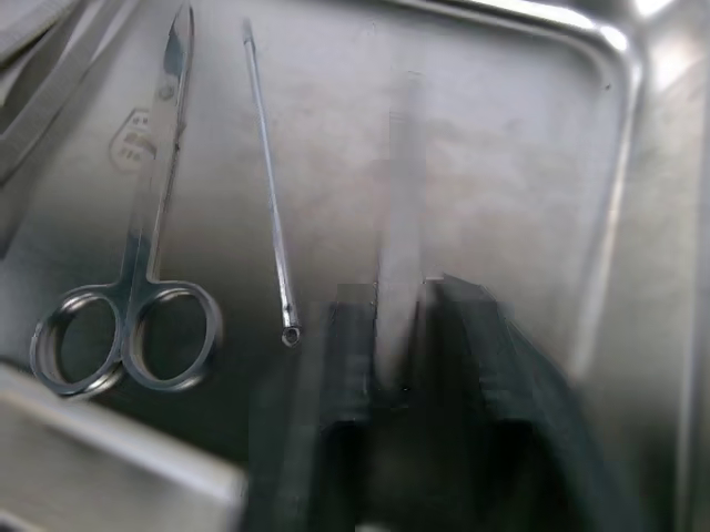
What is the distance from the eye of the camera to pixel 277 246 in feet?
0.362

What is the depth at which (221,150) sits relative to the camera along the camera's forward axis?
124mm

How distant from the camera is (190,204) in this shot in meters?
0.118

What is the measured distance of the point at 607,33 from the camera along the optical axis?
0.128 m

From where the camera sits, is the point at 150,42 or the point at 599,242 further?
the point at 150,42

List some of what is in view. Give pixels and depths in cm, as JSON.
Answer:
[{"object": "metal tray", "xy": [622, 166], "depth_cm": 11.6}, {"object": "scissors", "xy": [139, 277], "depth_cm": 11.0}, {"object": "blurred straight instrument", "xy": [402, 211], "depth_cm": 11.1}]

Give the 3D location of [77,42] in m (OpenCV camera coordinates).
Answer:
(-0.092, -0.073, 0.142)

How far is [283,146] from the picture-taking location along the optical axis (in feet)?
0.406

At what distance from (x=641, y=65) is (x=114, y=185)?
0.156m

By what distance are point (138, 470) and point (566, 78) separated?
0.149 m

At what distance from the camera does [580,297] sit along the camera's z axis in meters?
0.100

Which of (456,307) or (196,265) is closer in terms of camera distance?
(456,307)

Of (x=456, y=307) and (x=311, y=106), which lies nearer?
(x=456, y=307)

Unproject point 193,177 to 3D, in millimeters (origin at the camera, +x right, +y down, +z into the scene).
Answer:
(-45, -24, 121)

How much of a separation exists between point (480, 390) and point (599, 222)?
0.234 ft

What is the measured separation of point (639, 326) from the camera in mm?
100

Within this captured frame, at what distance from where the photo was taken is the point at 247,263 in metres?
0.110

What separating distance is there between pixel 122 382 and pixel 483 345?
8.2 centimetres
